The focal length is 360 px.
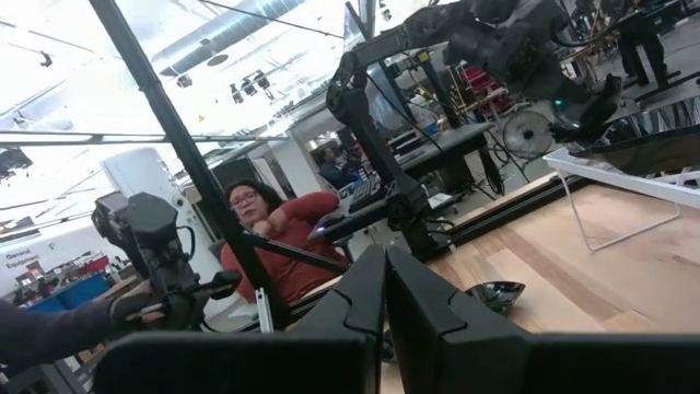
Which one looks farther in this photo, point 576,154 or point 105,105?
point 105,105

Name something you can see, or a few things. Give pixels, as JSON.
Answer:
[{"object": "seated person", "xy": [273, 236]}]

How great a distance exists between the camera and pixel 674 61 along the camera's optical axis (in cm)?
393.8

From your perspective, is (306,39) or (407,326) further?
(306,39)

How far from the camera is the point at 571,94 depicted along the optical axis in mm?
443

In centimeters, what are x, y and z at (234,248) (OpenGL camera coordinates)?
(-24.2, -10.1, -74.0)

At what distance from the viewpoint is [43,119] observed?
10.748 feet

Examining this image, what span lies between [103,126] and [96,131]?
0.080m

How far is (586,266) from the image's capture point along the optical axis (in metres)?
0.470

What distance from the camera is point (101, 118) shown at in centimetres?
348.1

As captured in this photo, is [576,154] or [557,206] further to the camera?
[557,206]

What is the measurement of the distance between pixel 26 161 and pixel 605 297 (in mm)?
4470

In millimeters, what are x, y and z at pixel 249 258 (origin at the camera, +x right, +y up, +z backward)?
(-212, -122, -746)

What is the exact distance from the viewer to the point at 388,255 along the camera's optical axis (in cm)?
9.9

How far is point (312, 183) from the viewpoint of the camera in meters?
4.722

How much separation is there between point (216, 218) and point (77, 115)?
142.56 inches

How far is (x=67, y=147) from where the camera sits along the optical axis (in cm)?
343.3

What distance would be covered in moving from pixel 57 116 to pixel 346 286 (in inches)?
170.01
